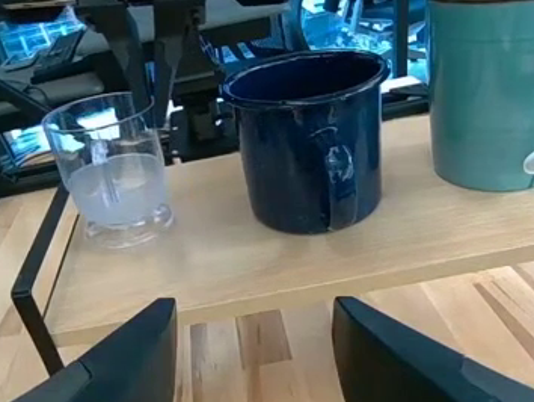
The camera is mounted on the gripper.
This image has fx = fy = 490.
> Numbering the items starting from the image's left edge, which gets number 1, the teal mug at 522,29 or the glossy black handled mug at 337,118?
the glossy black handled mug
> One person says the glossy black handled mug at 337,118 is left of the teal mug at 522,29 in the camera view; another says right. Which word did the mistaken person use: right or left?
right
> After turning the picture upside down, would the teal mug at 522,29 end up nearer the bottom edge than the glossy black handled mug at 337,118?
yes
